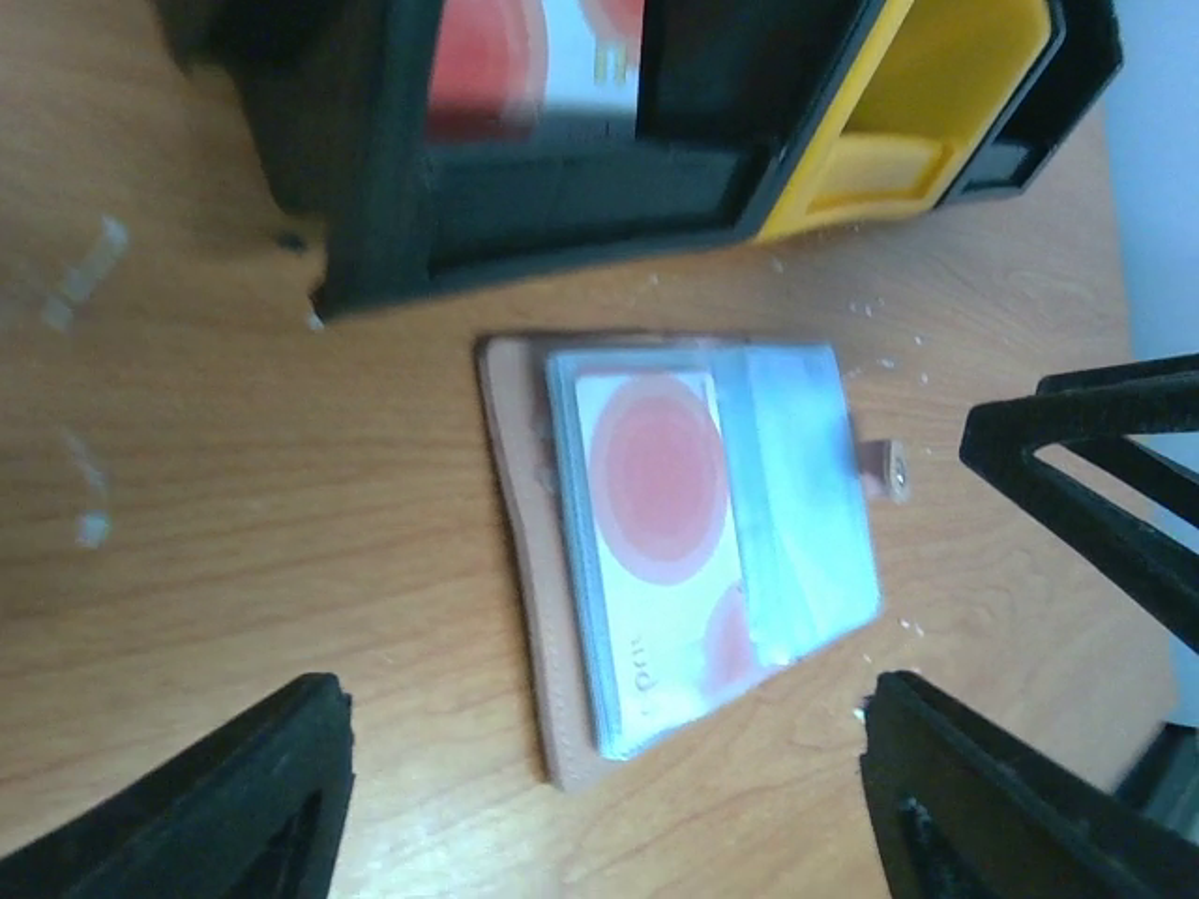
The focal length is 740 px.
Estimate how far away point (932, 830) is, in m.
0.082
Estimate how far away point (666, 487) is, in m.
0.186
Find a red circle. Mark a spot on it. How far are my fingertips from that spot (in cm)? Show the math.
Where the fingertips would meet: pixel (603, 719), depth ≈ 9.5 cm
Red circle: pixel (656, 467), depth ≈ 18.4 cm
Forward = object depth − fingertip depth = 18.4 − 9.5 = 8.9 cm
Right of the fingertips ≈ 1.4 cm
Down from the fingertips ≈ -3.1 cm
Total distance = √(forward² + right² + down²) = √(8.9² + 1.4² + (-3.1)²) = 9.5 cm
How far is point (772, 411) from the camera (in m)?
0.226
